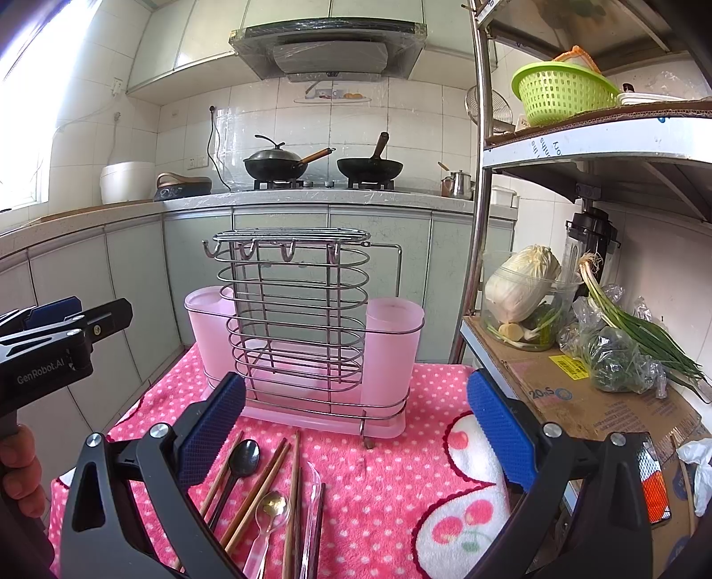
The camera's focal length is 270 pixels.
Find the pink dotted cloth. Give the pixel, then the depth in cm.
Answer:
(378, 472), 26cm
